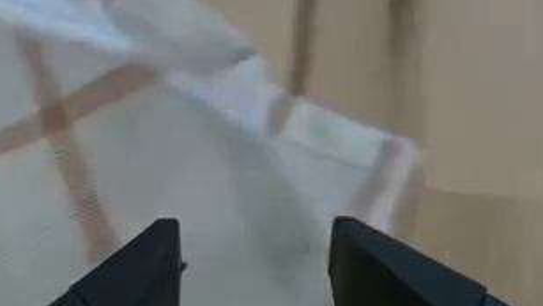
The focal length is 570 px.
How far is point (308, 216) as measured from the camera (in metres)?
0.18

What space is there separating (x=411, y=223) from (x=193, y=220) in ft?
0.22

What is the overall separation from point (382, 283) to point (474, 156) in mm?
121

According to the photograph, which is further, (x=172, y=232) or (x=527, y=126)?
(x=527, y=126)

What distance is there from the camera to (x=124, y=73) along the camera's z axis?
0.18m

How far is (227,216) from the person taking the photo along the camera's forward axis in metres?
0.17

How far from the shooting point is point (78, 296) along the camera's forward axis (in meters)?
0.07

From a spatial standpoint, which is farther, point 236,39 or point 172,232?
point 236,39

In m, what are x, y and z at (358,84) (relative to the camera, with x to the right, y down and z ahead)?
(0.027, -0.023, 0.192)

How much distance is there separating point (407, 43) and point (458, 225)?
2.44 inches

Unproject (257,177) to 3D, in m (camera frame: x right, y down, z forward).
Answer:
(-0.005, 0.007, 0.176)

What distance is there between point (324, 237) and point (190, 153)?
4.8 centimetres

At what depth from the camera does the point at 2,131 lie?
0.540 ft

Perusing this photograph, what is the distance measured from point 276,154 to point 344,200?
0.081ft

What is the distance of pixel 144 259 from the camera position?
0.08m

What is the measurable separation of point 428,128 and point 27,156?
0.13 metres

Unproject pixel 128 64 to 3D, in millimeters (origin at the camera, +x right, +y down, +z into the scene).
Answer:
(-46, -28, 178)

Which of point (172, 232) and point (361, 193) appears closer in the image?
point (172, 232)

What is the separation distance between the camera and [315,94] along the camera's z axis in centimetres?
18.8

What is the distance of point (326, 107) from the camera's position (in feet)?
0.62

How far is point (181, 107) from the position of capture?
17.8 centimetres
